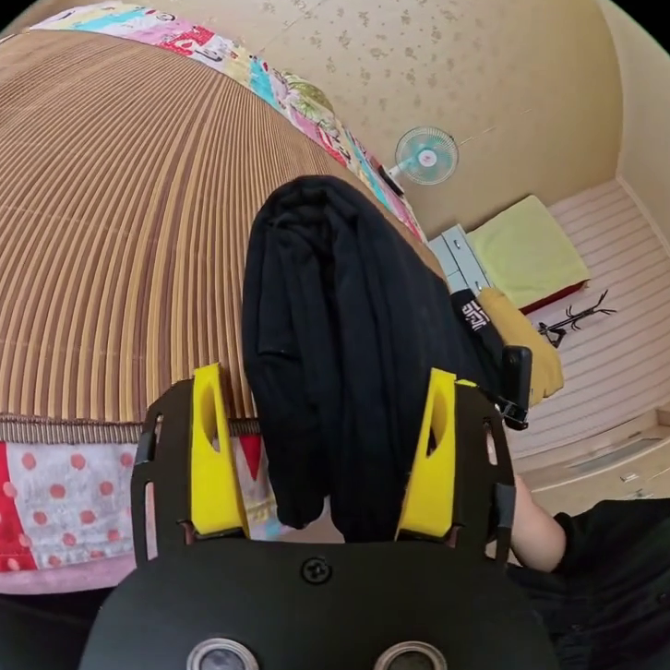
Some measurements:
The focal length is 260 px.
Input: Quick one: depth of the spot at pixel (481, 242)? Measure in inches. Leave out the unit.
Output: 97.0
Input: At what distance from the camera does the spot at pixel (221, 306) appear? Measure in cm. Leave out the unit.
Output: 23.9
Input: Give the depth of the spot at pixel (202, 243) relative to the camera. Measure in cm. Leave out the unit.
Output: 25.3
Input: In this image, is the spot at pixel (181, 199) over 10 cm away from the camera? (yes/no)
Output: Yes
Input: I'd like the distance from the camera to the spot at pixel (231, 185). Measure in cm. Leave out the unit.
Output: 33.9
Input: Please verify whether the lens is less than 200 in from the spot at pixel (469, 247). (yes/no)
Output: Yes
